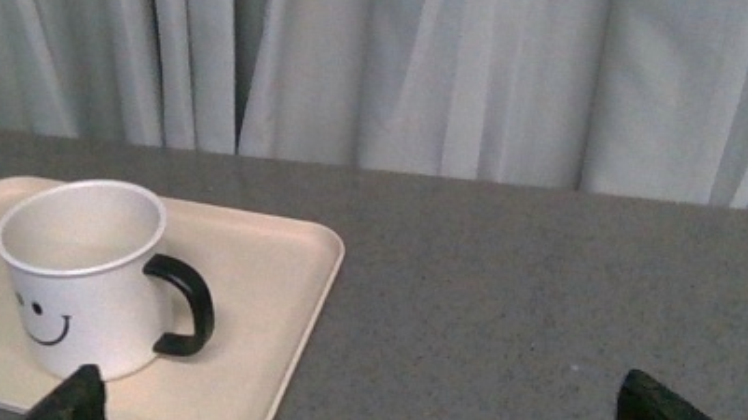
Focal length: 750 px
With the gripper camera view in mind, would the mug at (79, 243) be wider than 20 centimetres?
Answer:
No
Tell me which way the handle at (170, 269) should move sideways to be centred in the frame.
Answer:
Right
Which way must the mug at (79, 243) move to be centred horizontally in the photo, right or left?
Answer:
Right
